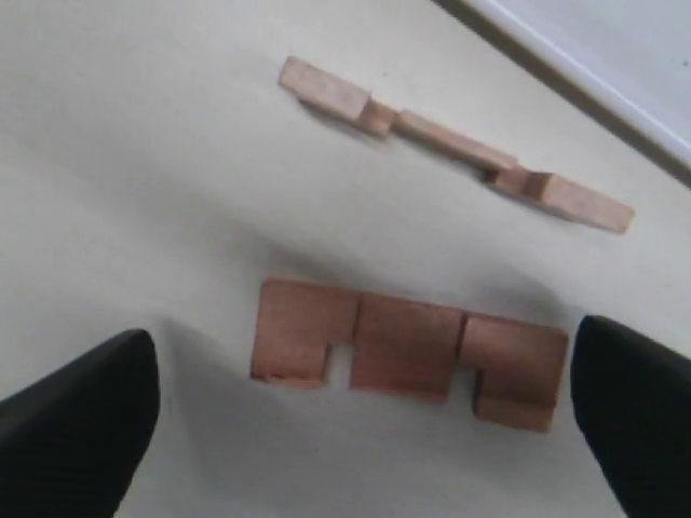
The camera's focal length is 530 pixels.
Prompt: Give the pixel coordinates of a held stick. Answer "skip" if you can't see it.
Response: skip

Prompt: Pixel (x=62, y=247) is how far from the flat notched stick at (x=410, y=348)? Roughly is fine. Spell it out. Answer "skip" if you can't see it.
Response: nine centimetres

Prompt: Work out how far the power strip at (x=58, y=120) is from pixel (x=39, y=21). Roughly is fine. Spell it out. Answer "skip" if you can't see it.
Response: skip

